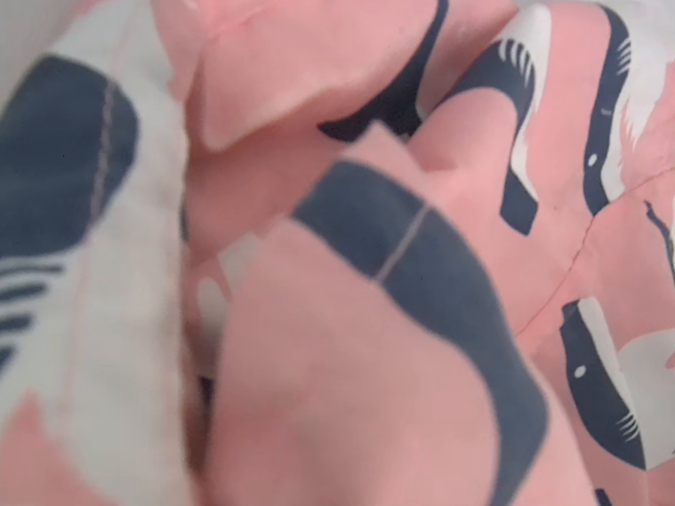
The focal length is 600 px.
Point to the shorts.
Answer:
(332, 422)

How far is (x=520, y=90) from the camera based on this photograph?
0.441 feet

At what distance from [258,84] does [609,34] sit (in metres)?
0.112

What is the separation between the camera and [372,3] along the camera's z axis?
0.376ft

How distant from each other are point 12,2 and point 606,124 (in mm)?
146

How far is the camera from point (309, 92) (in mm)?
99

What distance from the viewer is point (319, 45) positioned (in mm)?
103

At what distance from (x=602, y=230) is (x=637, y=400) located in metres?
0.054

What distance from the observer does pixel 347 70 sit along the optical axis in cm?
10.6

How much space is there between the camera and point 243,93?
9.3cm

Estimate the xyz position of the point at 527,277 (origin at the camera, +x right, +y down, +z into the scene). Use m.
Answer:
(0.046, 0.007, 0.155)

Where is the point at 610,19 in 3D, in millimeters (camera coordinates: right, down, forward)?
(68, -53, 170)

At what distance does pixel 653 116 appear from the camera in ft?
0.644

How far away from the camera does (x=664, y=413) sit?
202mm

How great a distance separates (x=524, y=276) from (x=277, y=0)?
8.7 centimetres
